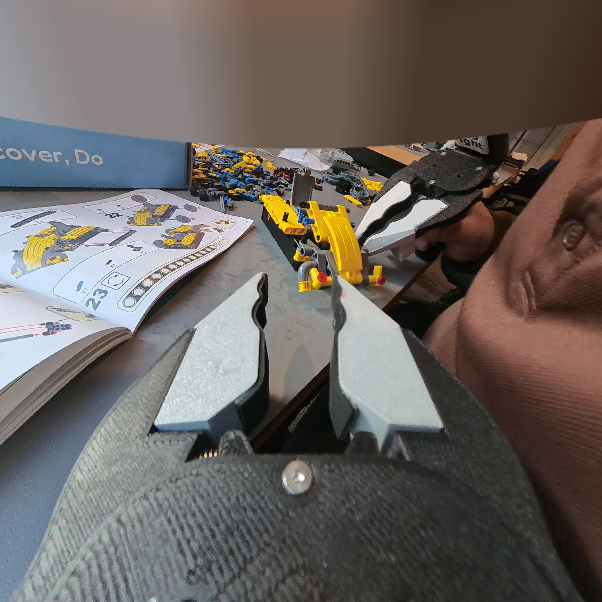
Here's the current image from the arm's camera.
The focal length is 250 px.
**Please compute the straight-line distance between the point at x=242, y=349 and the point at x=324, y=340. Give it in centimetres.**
about 10.5 centimetres

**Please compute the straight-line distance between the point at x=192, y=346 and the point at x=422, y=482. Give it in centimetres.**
about 7.3 centimetres

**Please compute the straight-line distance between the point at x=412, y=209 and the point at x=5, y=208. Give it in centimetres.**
about 34.6 centimetres

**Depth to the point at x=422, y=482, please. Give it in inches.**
about 1.9 inches

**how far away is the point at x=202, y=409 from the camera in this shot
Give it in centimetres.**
about 6.6 centimetres

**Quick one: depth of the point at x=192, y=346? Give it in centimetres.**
about 8.5 centimetres

